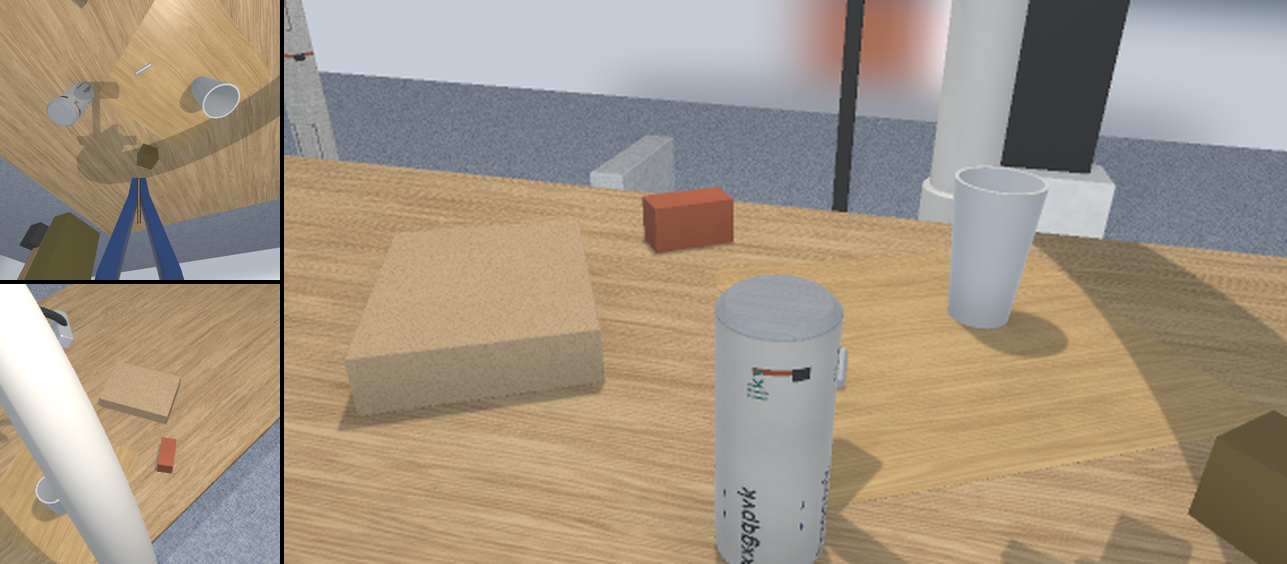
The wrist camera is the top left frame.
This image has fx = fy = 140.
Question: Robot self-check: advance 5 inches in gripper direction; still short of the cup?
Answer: Yes.

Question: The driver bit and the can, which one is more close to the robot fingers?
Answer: can

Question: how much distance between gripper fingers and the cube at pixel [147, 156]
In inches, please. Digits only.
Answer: 12.0

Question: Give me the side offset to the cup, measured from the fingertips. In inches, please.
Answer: right by 7.0

